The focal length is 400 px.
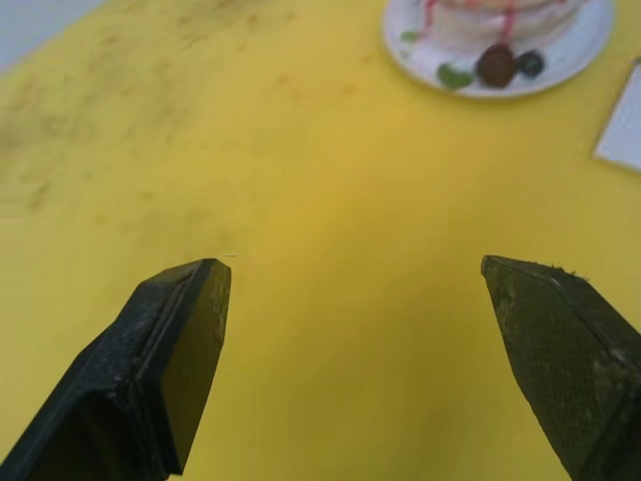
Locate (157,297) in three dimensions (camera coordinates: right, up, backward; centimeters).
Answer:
(-3.0, -1.0, -7.2)

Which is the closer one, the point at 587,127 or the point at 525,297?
the point at 525,297

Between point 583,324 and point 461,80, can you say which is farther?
point 461,80

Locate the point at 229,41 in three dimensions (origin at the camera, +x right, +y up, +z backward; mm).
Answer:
(-62, 135, -264)

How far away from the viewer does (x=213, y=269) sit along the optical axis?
0.09 meters

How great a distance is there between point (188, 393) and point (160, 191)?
17.5 cm

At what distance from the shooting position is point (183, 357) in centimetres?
6.6

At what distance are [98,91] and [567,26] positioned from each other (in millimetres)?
283

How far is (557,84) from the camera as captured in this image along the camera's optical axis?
0.21 metres

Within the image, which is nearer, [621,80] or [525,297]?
[525,297]

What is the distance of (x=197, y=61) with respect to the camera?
0.854 ft

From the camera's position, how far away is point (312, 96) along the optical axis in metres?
0.23

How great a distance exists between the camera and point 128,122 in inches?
9.72

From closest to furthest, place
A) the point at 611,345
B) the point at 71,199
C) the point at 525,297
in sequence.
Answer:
the point at 611,345 → the point at 525,297 → the point at 71,199

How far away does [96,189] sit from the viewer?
0.751ft

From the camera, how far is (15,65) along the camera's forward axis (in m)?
0.29

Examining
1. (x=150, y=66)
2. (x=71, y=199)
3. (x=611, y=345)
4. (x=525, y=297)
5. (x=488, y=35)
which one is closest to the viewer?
(x=611, y=345)

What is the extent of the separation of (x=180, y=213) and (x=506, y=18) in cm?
18.6

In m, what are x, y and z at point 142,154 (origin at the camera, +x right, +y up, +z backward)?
(-0.107, 0.051, -0.234)

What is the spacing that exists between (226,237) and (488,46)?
161 mm

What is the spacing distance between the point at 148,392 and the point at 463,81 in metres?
0.20

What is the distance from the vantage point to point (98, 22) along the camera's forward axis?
294 millimetres

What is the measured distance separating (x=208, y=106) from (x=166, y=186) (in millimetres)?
59
